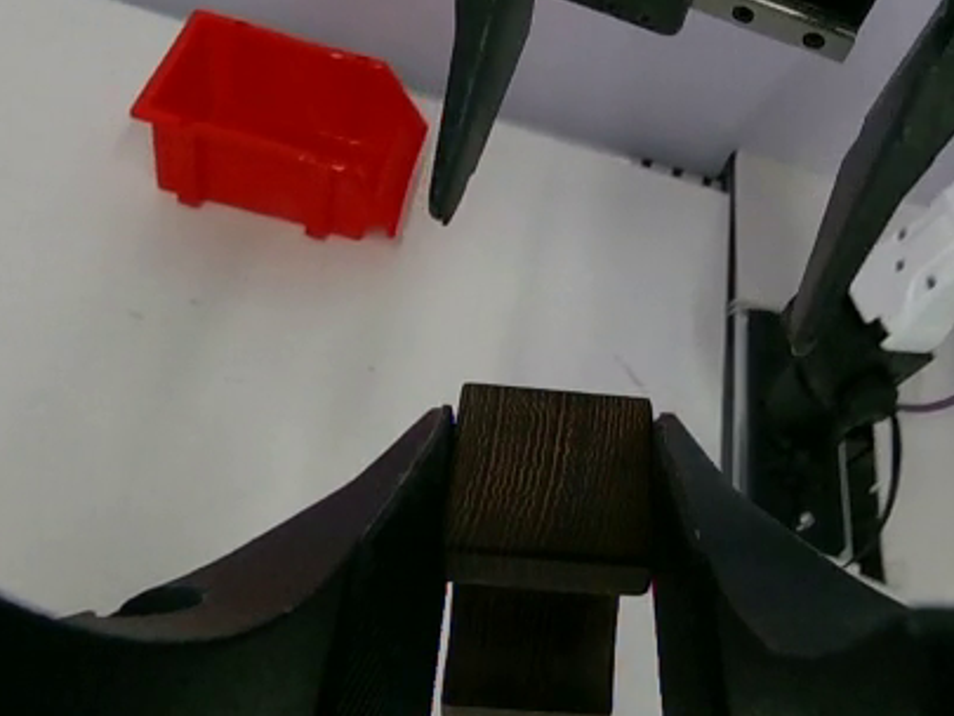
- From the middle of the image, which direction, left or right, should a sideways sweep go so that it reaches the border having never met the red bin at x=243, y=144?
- right
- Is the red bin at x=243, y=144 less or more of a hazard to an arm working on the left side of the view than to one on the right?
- more
